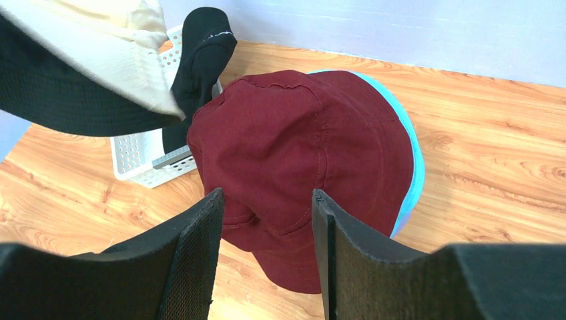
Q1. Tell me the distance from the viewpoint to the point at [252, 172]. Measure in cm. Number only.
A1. 20.6

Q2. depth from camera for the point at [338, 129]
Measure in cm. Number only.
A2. 21.5

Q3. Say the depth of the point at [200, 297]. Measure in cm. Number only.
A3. 10.0

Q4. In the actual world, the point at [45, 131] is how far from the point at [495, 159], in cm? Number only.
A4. 90.0

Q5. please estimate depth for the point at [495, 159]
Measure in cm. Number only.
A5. 42.5

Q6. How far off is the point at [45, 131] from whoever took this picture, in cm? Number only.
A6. 65.8

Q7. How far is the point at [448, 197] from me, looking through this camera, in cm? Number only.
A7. 41.7

